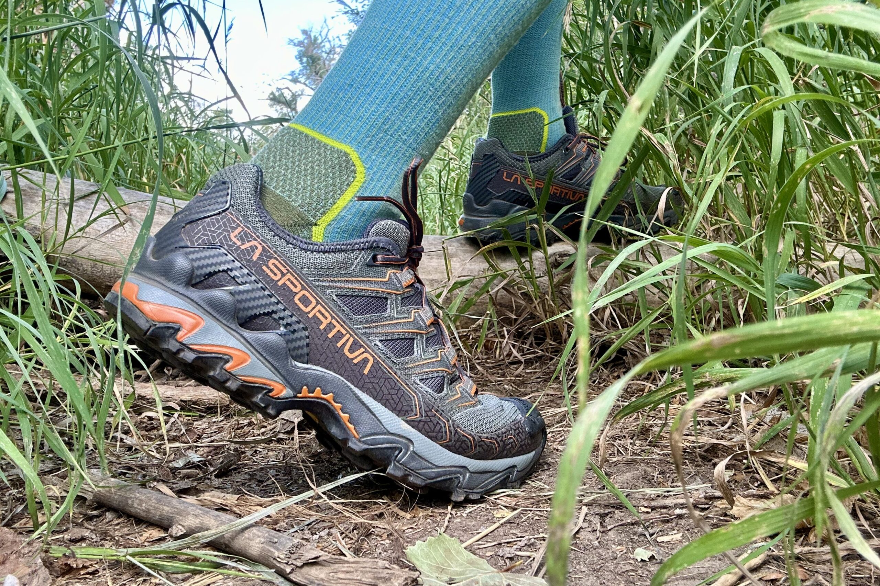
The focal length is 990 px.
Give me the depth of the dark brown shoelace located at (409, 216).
It's roughly 0.68 m from the lens.
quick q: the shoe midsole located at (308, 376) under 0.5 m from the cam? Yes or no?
No
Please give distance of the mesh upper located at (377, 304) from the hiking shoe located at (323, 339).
Around 0.05 m, point to point.
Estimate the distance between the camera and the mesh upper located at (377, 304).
Roughly 0.66 m from the viewpoint.
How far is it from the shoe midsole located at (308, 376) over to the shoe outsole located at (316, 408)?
About 0.02 m.
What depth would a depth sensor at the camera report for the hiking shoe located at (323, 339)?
0.64 m from the camera.
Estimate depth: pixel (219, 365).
Pixel (219, 365) sits about 0.60 m away.
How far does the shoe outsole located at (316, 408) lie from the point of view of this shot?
The camera is 0.63 m from the shoe outsole located at (316, 408).
